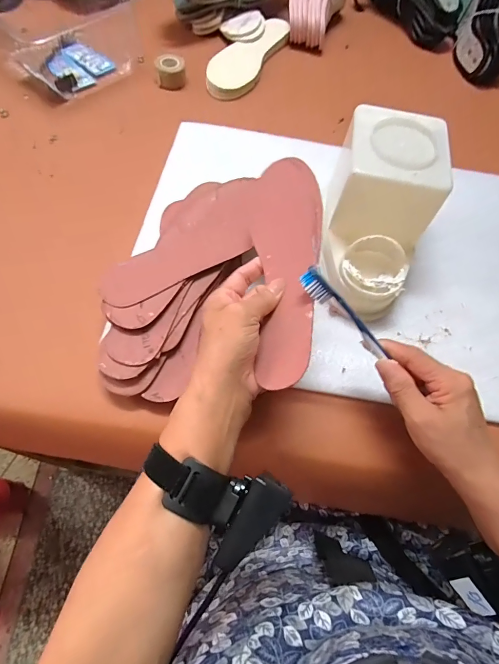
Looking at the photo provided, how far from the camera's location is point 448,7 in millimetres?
630

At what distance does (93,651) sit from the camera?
0.19 m

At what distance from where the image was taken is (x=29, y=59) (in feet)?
1.88

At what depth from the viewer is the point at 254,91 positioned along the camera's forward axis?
0.60m

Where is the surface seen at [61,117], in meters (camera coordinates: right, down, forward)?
(-0.268, -0.303, 0.530)

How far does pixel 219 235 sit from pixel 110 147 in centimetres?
26.3

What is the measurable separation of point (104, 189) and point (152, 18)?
1.298 ft

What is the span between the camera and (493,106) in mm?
660

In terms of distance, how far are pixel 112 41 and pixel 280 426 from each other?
2.246 ft

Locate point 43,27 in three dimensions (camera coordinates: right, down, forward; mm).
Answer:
(-342, -501, 624)

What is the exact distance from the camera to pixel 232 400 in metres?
0.27

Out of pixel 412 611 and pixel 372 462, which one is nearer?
pixel 412 611

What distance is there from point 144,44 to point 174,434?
2.223ft

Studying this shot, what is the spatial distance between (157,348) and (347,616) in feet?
0.82

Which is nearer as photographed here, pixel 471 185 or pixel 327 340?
pixel 327 340

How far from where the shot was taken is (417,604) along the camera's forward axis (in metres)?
0.22

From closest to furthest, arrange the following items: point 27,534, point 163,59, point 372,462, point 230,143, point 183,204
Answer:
point 372,462 < point 183,204 < point 230,143 < point 163,59 < point 27,534

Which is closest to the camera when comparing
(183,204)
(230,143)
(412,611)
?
(412,611)

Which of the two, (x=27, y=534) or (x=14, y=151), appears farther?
(x=27, y=534)

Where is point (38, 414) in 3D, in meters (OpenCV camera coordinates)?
(-0.212, 0.085, 0.354)

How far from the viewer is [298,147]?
48.6 cm

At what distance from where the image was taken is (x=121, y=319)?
0.34m

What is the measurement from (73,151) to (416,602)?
0.62m
